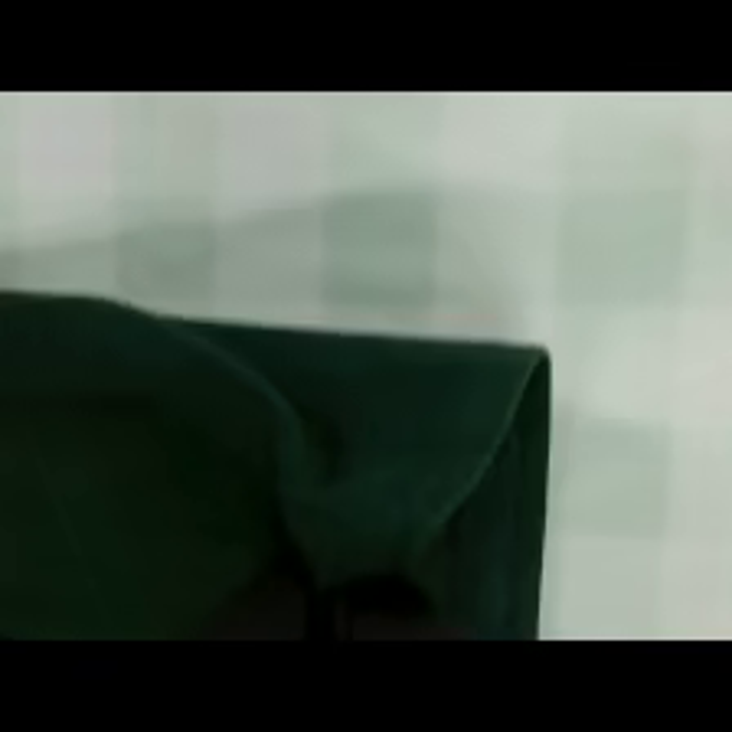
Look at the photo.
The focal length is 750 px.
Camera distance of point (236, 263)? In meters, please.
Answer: 0.269 meters
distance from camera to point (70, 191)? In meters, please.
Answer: 0.277 meters
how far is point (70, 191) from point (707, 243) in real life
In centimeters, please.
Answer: 21.9 centimeters
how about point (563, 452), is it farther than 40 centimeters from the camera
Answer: no
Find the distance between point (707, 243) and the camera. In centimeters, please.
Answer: 23.5 centimeters
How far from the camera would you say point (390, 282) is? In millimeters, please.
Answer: 258 millimeters
